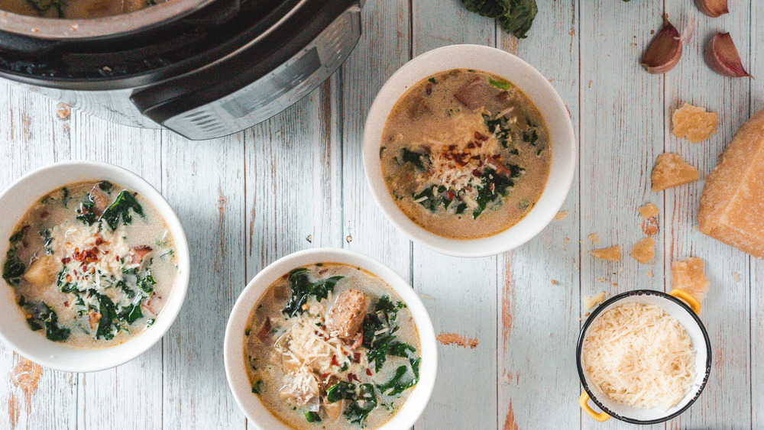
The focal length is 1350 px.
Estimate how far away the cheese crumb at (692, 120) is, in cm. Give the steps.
Edge pixels: (671, 120), (718, 120)
Actual size ≈ 3.7 cm
Size in pixels = 718 − 671 = 47 px
Distance from the camera = focal length × actual size ÷ size in pixels = 1350 × 3.7 ÷ 47 = 106.3 cm
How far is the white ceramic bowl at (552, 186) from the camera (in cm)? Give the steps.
Edge pixels: (362, 150), (575, 150)
Actual size ≈ 16.1 cm
Size in pixels = 575 − 362 = 213 px
Distance from the camera = focal length × actual size ÷ size in pixels = 1350 × 16.1 ÷ 213 = 102.0 cm
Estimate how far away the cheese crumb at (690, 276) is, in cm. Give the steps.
Edge pixels: (699, 257), (699, 301)
Actual size ≈ 3.5 cm
Size in pixels = 301 − 257 = 44 px
Distance from the camera = focal length × actual size ÷ size in pixels = 1350 × 3.5 ÷ 44 = 107.4 cm
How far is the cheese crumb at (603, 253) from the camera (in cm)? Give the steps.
Edge pixels: (591, 254), (620, 248)
Actual size ≈ 2.3 cm
Size in pixels = √((620 − 591)² + (254 − 248)²) = 30 px
Distance from the camera = focal length × actual size ÷ size in pixels = 1350 × 2.3 ÷ 30 = 103.5 cm
